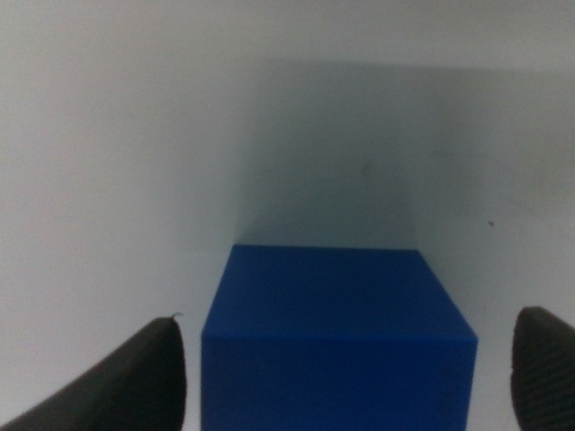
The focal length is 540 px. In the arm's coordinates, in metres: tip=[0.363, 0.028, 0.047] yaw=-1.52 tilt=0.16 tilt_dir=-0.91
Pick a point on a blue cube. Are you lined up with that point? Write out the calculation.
Blue cube: pixel (336, 341)
Spot straight below the gripper: (347, 357)
Error right in the image ≈ -0.003 m
Error up in the image ≈ 0.010 m
Image right, in the arm's axes = (cos(yaw), sin(yaw)) = (cos(-1.52), sin(-1.52)) = (0.051, -0.999)
Image up, in the arm's axes = (-sin(yaw), cos(yaw)) = (0.999, 0.051)
Move = error right × image right + error up × image up = -0.003 × (0.051, -0.999) + 0.010 × (0.999, 0.051) = (0.010, 0.004) m
Target = tip + move = (0.363, 0.028) + (0.010, 0.004) = (0.373, 0.032) m
Distance to move = √(0.010² + 0.004²) = 0.011 m
Lined up (within 0.02 m)? 0.011 < 0.02, so yes
